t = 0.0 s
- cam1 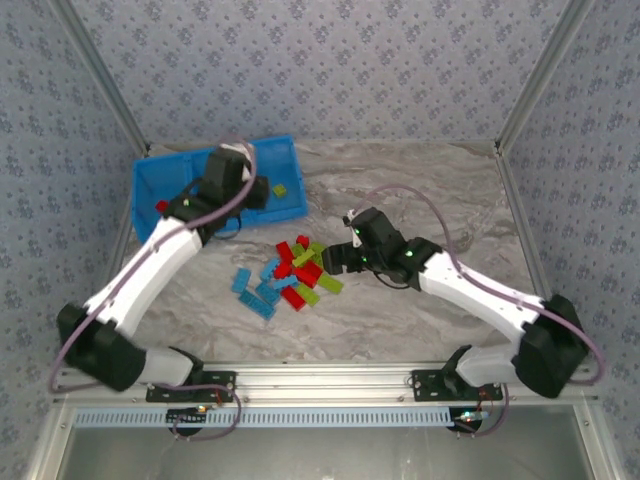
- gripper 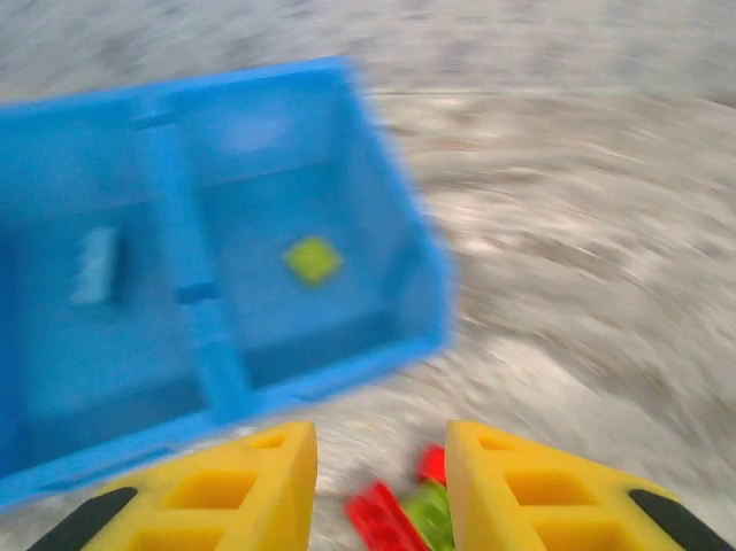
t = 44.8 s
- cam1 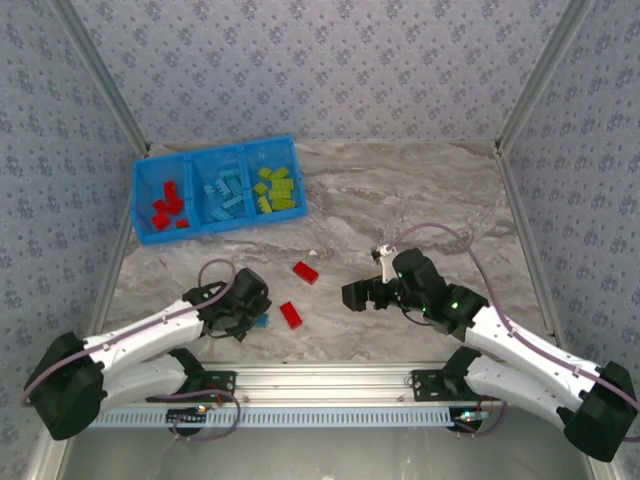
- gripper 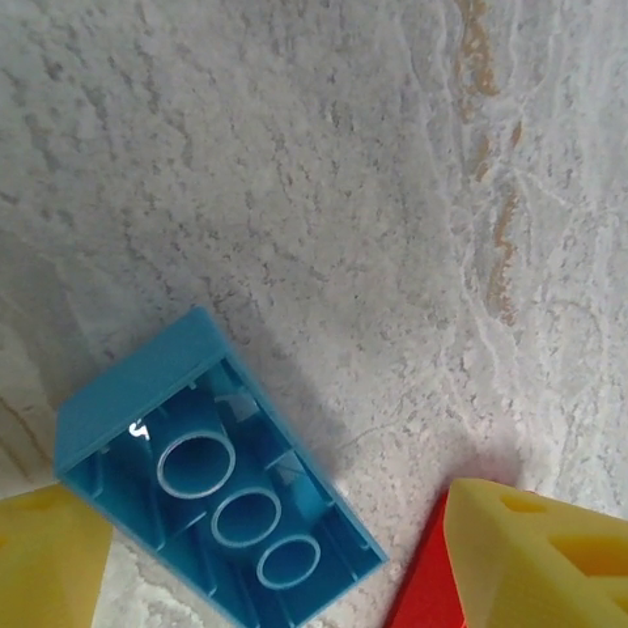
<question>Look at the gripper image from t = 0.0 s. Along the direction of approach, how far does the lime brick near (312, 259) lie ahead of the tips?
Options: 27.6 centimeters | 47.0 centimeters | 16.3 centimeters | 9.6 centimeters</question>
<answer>27.6 centimeters</answer>
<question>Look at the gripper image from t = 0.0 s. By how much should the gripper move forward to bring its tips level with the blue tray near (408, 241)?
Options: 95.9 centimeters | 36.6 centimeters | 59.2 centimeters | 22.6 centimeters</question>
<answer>22.6 centimeters</answer>
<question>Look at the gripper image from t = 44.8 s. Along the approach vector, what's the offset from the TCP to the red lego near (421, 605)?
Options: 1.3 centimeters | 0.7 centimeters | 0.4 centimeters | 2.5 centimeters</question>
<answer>2.5 centimeters</answer>
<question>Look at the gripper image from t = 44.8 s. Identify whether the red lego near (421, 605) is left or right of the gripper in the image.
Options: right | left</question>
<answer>right</answer>
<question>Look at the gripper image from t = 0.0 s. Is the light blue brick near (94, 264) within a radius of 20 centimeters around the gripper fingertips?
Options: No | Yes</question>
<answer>No</answer>
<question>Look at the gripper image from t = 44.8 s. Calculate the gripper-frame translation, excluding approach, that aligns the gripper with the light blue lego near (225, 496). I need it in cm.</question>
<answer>left: 0.9 centimeters, then up: 0.6 centimeters</answer>
